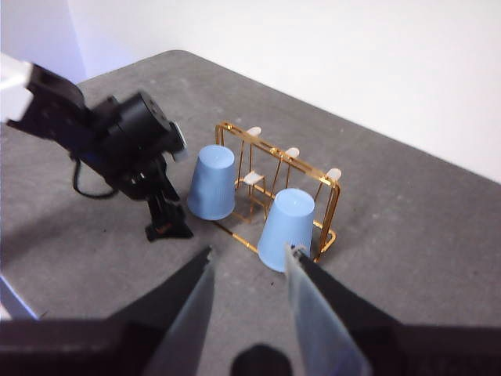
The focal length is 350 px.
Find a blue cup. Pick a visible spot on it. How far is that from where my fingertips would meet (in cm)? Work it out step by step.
Where the fingertips would meet: at (259, 271), depth ~ 12.3 cm
Blue cup: at (290, 222), depth ~ 47.4 cm
Forward = object depth - fingertip depth = 47.4 - 12.3 = 35.1 cm
Right of the fingertips ~ 4.4 cm
Down from the fingertips ~ 1.9 cm
Total distance = sqrt(forward**2 + right**2 + down**2) = sqrt(35.1**2 + 4.4**2 + 1.9**2) = 35.4 cm
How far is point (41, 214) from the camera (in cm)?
61.8
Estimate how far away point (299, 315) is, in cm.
11.4
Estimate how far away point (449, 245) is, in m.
0.63
